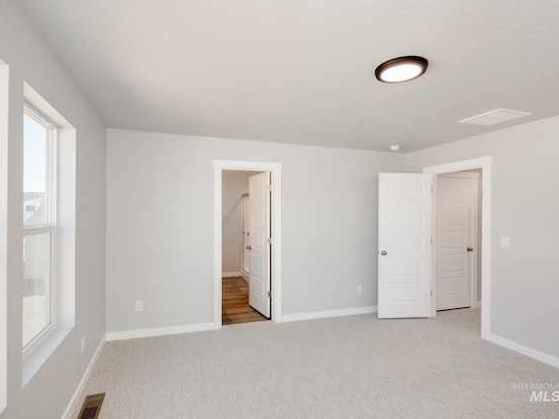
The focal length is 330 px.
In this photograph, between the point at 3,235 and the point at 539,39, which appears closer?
the point at 3,235

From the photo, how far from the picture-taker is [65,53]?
6.29 feet

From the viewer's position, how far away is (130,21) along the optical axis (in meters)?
1.61

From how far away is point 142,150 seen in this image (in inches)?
149

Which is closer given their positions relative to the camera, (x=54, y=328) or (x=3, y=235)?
(x=3, y=235)

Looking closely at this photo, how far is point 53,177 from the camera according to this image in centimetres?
222

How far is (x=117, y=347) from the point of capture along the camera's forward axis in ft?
11.2

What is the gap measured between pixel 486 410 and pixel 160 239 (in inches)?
133

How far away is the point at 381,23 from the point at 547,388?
3.11 metres

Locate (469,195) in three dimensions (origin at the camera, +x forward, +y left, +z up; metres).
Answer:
(5.23, -2.93, 0.21)

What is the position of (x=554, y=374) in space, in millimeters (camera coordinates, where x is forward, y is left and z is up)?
(3031, -2444, -1469)

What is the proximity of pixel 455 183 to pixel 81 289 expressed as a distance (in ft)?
16.6

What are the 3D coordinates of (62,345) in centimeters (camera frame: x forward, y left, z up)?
(208, 139, -88)

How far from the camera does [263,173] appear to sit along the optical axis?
4.67 meters

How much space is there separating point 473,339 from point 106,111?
180 inches

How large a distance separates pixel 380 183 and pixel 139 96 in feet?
10.6

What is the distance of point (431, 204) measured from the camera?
459cm

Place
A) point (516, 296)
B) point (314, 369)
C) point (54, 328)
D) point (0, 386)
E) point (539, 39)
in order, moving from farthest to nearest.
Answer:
point (516, 296)
point (314, 369)
point (54, 328)
point (539, 39)
point (0, 386)

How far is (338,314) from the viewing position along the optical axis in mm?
4657

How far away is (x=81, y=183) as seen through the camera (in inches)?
99.3

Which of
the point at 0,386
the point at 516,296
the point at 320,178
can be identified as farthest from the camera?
the point at 320,178

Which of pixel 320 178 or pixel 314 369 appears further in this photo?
pixel 320 178

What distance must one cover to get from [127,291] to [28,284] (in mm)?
1903
